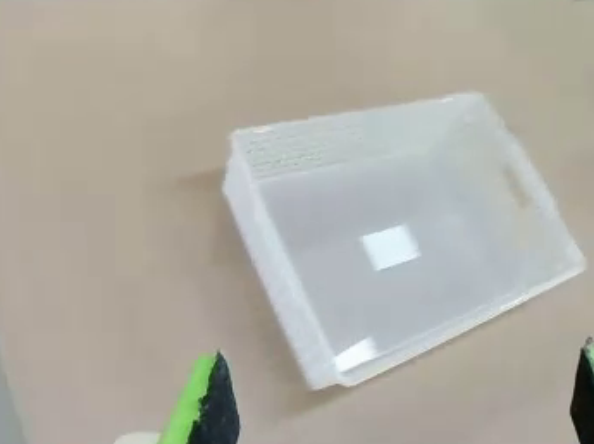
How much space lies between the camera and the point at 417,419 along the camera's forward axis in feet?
1.652

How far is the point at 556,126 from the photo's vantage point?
749 millimetres

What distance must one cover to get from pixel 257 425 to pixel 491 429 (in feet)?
0.700

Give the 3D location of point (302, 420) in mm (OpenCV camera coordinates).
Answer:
(1, 155, 473)

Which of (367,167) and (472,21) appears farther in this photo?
(472,21)

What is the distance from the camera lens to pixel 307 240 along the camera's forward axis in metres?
0.549

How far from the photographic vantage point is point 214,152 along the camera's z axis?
0.555 m

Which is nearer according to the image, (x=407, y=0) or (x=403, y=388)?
(x=403, y=388)

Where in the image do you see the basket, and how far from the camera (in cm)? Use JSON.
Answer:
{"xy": [279, 267], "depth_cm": 44.9}

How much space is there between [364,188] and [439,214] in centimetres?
8.4

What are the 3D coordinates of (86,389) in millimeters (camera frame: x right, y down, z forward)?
(-155, 123, 431)

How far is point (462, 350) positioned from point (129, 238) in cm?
30.7

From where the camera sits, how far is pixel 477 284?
589mm

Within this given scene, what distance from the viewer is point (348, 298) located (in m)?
0.536

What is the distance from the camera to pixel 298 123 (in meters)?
0.509

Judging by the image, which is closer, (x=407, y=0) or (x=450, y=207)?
(x=450, y=207)

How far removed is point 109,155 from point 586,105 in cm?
64.1

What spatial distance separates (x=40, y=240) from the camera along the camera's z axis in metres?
0.465
